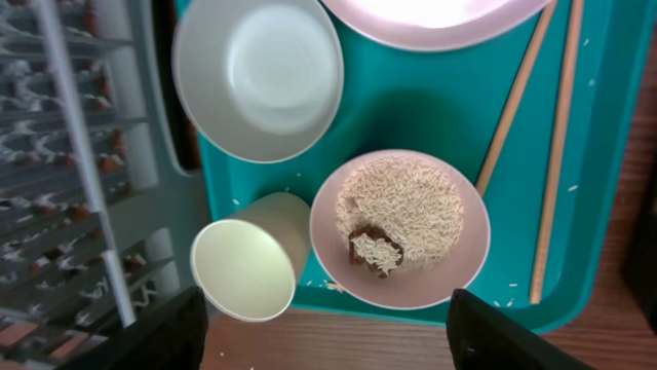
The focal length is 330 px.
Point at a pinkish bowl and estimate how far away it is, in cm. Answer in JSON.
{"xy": [416, 289], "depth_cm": 24.7}
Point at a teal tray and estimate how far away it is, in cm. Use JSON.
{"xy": [423, 99], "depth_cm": 23.7}
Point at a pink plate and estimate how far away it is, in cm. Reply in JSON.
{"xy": [412, 25], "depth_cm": 21.7}
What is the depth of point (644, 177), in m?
0.22
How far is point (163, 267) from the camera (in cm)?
27.0
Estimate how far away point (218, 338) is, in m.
0.37
